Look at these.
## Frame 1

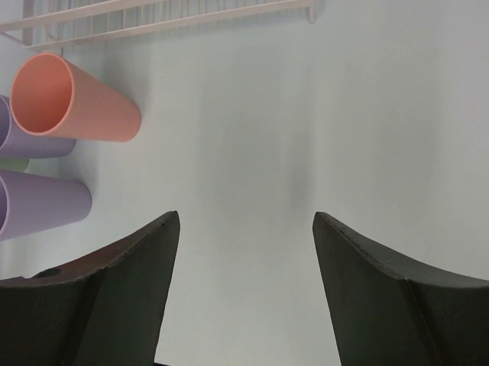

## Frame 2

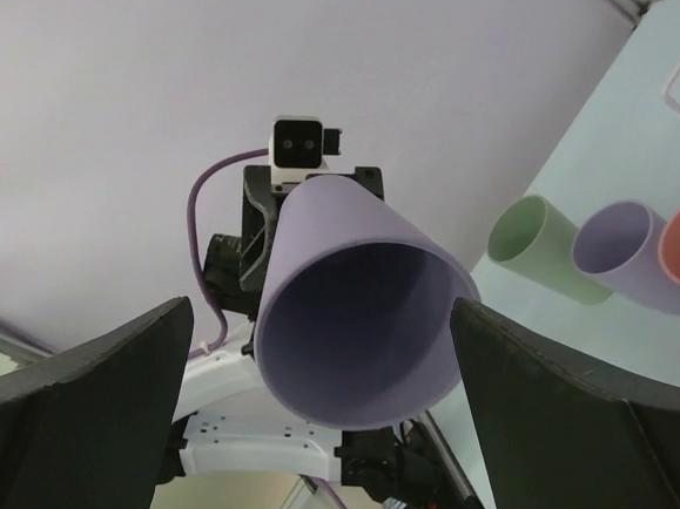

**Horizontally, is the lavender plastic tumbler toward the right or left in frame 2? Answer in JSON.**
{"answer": "right"}

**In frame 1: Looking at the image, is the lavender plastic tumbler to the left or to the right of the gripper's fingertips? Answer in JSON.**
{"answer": "left"}

